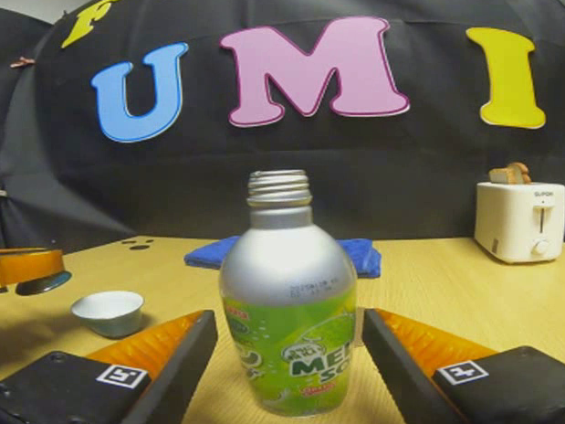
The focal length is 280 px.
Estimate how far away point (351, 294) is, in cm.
12.9
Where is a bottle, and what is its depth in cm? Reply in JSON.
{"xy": [287, 269], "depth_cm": 11.6}
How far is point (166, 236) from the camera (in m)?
0.704
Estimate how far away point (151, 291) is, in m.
0.380
